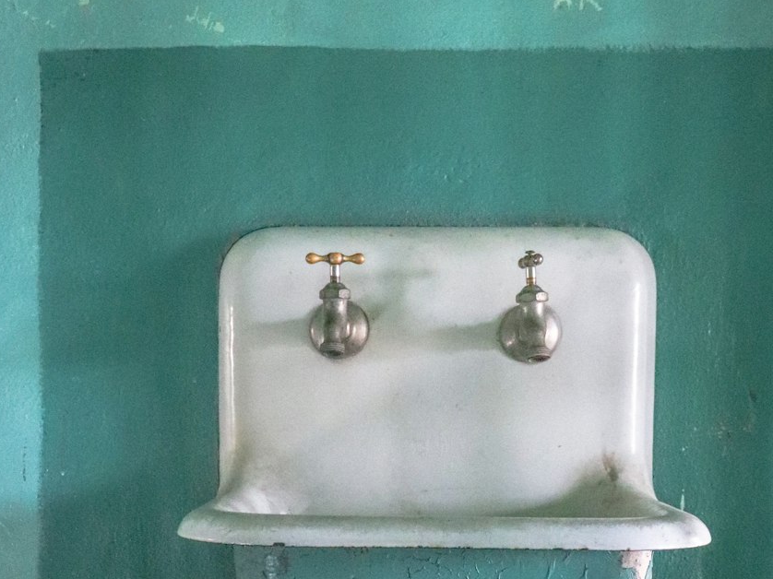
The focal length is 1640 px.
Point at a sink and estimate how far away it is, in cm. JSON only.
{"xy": [439, 525], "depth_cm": 169.6}
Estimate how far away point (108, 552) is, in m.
2.137
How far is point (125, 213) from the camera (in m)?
2.116
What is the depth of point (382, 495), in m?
2.071
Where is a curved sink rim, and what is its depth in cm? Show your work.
Location: (450, 530)
Opposite edges: (178, 530), (707, 534)
Span in the image = √((707 - 178)² + (534 - 530)²) = 529 px
True span ≈ 54.5 cm
Distance = focal length · true span / span in the image = 1640 · 54.5 / 529 = 169.0 cm
